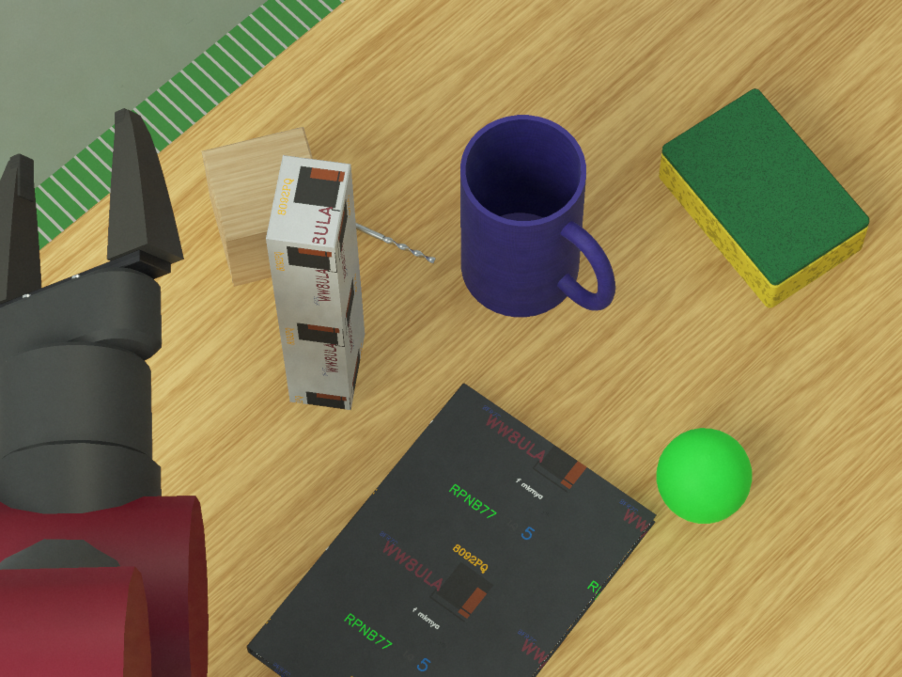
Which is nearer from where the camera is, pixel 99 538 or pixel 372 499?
pixel 99 538

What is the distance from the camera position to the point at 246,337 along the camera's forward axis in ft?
5.221

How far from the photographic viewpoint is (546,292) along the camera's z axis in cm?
157.3

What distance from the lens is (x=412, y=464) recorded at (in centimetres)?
154.5

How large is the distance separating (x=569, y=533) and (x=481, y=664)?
90 mm

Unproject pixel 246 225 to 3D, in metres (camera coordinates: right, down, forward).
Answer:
(-0.115, -0.064, 1.555)

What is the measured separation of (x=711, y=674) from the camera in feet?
4.934

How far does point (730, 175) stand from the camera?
1.593 m

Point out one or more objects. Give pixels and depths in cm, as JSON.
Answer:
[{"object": "ball", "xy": [704, 476], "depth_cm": 149.8}]

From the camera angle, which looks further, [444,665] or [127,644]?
[444,665]

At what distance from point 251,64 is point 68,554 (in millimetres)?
1196

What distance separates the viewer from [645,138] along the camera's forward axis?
1.645m

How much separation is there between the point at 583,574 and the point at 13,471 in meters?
0.356

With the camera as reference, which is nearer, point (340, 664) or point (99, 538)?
point (99, 538)

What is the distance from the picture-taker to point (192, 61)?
2388 mm

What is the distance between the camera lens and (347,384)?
60.55 inches

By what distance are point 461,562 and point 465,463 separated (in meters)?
0.059

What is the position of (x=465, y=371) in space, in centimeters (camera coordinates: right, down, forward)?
(0.8, 1.9, 158.1)
